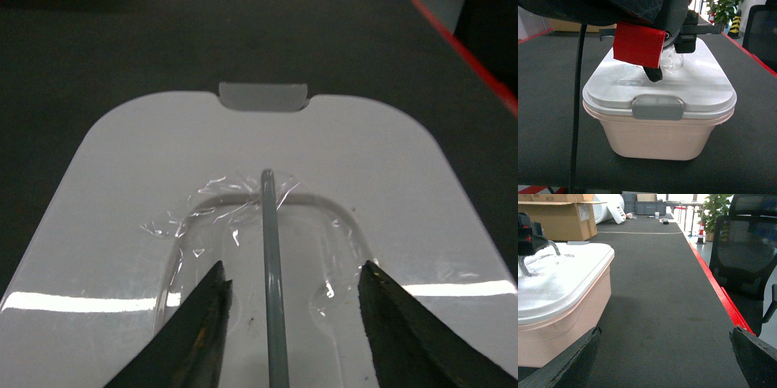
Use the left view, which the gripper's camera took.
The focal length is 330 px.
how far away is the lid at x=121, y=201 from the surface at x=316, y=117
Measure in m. 0.133 m
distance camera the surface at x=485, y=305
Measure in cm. 13.6 cm
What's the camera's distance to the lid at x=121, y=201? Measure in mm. 165 mm
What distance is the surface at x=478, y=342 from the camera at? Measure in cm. 12.7 cm
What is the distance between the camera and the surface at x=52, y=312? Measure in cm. 12.7 cm
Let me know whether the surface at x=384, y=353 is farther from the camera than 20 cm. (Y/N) N
